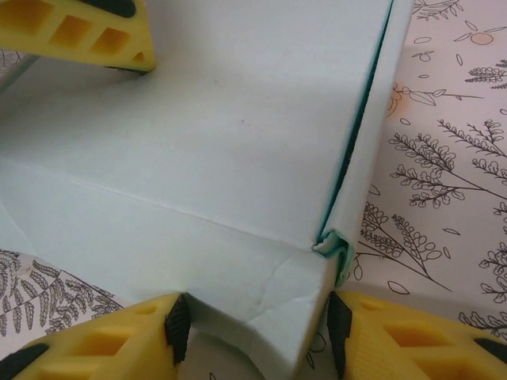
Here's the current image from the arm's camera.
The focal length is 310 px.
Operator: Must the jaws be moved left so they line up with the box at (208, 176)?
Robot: Yes
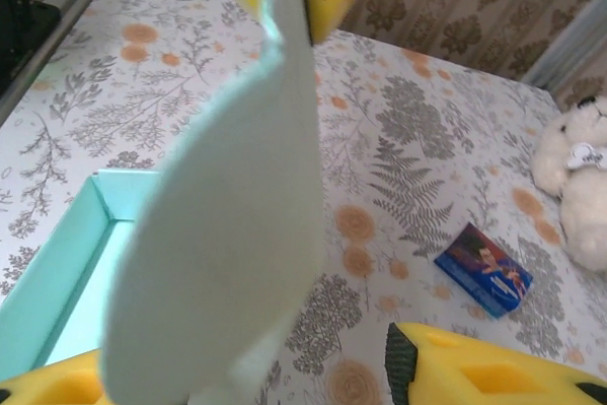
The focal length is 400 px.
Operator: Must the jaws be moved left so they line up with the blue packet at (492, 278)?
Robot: No
